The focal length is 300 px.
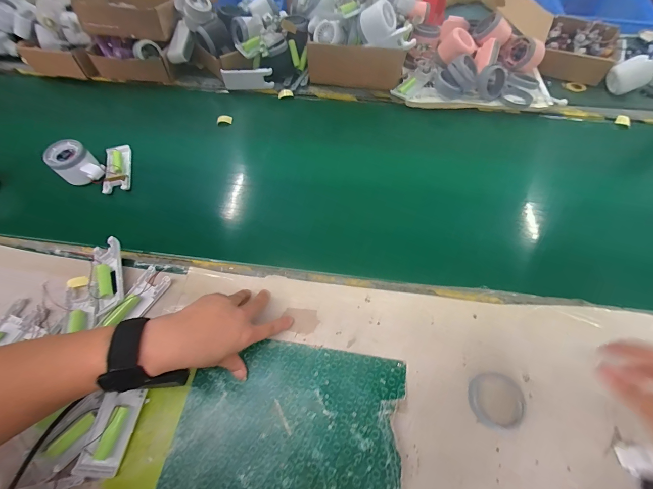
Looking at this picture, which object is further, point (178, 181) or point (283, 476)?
point (178, 181)

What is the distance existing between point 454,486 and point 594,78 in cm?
81.2

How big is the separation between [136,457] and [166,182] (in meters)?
0.504

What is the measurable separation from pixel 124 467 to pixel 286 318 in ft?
0.731

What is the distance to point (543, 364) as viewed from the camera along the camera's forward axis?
1.196ft

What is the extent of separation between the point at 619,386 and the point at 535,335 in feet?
0.415

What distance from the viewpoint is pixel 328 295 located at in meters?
0.403

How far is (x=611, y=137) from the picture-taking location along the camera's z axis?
1.987ft

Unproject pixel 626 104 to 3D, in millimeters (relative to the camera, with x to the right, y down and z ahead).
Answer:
(634, -295, 624)

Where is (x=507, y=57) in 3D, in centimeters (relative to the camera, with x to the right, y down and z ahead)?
(39.1, -40.4, 63.9)

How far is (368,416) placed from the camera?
332 millimetres

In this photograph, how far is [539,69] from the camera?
0.640m

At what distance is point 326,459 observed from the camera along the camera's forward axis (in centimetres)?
31.5

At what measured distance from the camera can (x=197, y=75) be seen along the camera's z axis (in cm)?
67.6

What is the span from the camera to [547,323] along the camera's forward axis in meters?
0.386

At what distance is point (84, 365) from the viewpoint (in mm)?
251

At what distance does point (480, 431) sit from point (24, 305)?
1.960ft

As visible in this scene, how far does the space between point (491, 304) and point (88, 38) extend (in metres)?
0.909

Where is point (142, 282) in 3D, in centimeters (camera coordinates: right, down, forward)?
(-25.4, 5.2, 40.8)

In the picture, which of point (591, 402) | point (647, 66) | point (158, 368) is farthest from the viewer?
point (647, 66)

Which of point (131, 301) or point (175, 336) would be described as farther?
point (131, 301)

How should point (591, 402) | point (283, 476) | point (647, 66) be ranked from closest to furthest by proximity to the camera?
point (283, 476) → point (591, 402) → point (647, 66)

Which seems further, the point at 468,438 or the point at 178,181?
the point at 178,181
